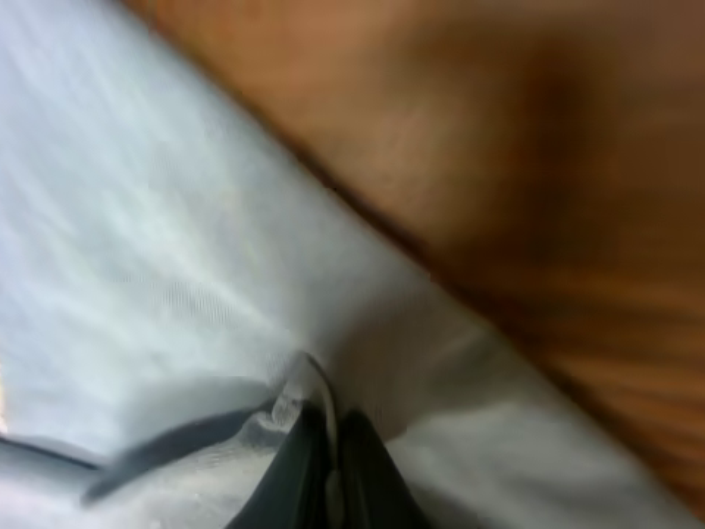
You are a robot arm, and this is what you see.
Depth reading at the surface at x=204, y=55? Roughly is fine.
~4 inches
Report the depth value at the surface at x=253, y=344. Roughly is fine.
~5 inches
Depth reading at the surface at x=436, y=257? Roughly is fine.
~4 inches
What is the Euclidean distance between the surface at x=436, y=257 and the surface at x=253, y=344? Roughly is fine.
~2 inches
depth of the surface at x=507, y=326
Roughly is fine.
~4 inches
